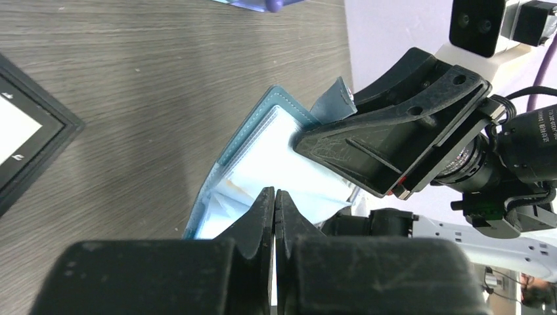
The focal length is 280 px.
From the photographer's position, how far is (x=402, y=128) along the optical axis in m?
0.188

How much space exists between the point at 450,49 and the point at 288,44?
249mm

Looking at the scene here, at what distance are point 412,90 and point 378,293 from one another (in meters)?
0.205

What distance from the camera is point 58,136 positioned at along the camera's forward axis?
5.80 inches

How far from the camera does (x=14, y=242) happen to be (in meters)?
0.149

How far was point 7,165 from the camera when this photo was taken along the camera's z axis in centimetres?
13.1

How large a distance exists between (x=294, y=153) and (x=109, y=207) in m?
0.131

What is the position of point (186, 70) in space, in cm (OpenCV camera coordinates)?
(-8.1, -7.8, 25.1)

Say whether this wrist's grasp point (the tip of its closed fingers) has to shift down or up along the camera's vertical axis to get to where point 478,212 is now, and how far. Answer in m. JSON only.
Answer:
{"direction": "down", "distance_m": 0.034}

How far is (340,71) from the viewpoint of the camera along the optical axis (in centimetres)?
62.3

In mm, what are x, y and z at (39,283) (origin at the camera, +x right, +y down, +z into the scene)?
(-135, 70, 158)

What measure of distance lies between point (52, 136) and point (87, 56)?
6.3 cm

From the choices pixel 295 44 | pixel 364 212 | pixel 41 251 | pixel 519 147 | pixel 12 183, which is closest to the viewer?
pixel 12 183

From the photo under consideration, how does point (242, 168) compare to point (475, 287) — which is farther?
point (242, 168)

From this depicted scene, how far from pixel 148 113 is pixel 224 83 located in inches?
3.87

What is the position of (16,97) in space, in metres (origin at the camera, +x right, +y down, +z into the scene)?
(-0.125, -0.029, 0.134)

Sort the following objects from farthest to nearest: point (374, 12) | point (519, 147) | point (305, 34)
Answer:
point (374, 12) > point (305, 34) > point (519, 147)

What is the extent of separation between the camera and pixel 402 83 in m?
0.202

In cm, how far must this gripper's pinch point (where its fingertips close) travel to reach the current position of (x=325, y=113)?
7.0

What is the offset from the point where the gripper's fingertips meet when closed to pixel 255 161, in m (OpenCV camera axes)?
(-0.011, -0.016, 0.028)

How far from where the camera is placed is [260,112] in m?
0.170

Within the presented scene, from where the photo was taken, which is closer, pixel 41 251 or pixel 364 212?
pixel 41 251

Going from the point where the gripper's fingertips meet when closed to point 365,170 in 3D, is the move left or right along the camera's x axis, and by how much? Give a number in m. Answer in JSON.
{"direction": "right", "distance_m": 0.066}

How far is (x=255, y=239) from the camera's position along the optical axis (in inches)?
3.17

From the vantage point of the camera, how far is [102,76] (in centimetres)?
18.8

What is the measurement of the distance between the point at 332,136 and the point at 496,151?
15.3 cm

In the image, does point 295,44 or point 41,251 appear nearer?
point 41,251
